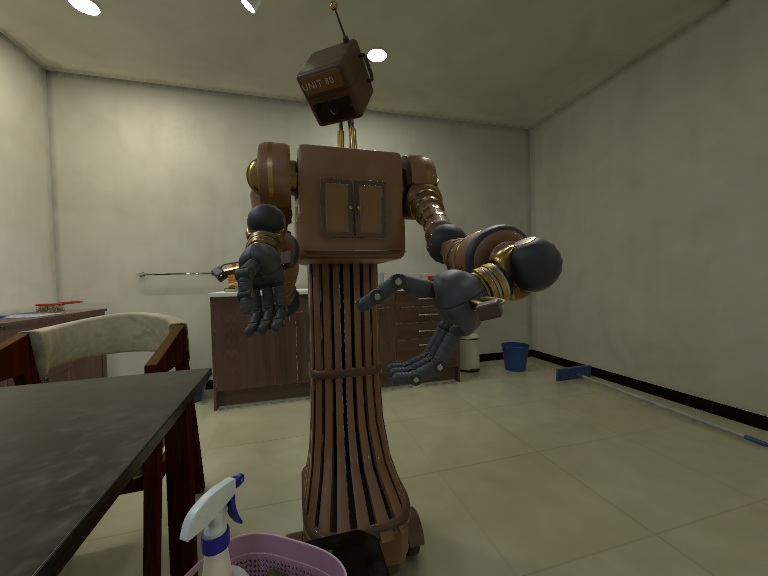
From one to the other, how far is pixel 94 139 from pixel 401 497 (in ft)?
11.713

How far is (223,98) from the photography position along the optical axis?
294.7 cm

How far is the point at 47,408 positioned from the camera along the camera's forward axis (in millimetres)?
609

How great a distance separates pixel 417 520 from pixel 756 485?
1.630 m

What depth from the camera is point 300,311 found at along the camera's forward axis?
2603mm

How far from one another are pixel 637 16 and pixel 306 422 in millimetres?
3613

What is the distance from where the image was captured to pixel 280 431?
6.871 ft

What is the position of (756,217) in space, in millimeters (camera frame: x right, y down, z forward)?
(2314, -438, 1980)

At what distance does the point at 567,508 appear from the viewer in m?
1.344

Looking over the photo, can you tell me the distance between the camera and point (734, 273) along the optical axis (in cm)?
208.6

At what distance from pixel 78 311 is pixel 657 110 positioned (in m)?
4.639

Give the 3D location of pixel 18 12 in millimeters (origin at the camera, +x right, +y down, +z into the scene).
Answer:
(-2349, -1770, 2048)

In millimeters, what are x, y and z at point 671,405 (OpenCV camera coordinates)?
(2136, 873, 2368)

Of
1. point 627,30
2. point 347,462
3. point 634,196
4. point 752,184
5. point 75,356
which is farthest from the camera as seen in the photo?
point 634,196

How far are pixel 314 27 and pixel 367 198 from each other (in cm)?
207.0

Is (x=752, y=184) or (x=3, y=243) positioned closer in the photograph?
(x=752, y=184)

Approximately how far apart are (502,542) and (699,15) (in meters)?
3.458

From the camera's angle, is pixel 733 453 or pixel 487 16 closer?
pixel 733 453

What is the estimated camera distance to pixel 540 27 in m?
2.267

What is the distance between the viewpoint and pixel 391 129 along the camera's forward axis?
338.1cm

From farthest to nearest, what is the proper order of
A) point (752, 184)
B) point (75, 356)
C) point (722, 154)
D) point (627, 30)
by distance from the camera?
point (627, 30) → point (722, 154) → point (752, 184) → point (75, 356)

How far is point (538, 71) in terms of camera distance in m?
2.754

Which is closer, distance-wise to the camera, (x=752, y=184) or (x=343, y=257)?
(x=343, y=257)
